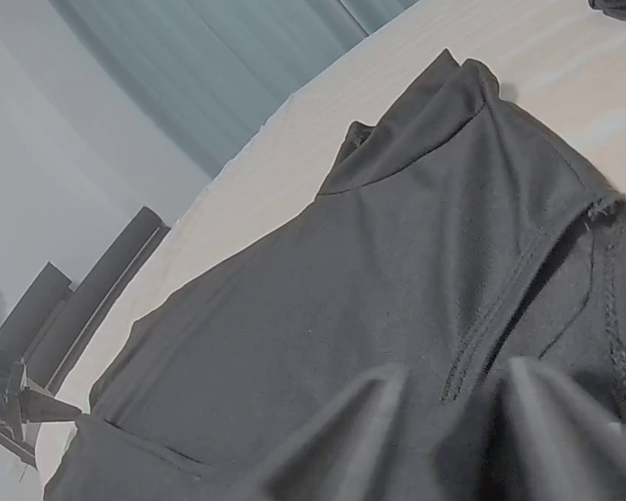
The distance from the camera to the spot at <385, 90> is 0.5 m.
The camera sees the spot at <335, 53> at a depth of 1.6 m.
Along the camera's viewing axis, the spot at <131, 122> is 2.4 m out.
Between the spot at <515, 175> and the spot at <251, 361>, the lens is nearest to the spot at <515, 175>.
Along the camera's viewing axis, the spot at <130, 40> is 2.1 m out.
